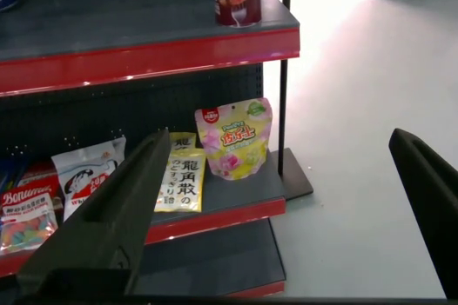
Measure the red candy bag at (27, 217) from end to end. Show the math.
True size: about 15.1 cm
Opposite edges: (26, 248), (29, 184)
Apparent size = sqrt((29 - 26)^2 + (248 - 184)^2) = 64 px
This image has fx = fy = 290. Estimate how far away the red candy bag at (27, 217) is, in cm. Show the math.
Distance = focal length * true size / apparent size = 290 * 15.1 / 64 = 68.4 cm
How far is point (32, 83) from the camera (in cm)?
35.2
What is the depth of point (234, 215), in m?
0.688
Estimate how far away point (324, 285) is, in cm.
105.5
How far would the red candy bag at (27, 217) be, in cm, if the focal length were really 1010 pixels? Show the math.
Distance = focal length * true size / apparent size = 1010 * 15.1 / 64 = 238.3 cm
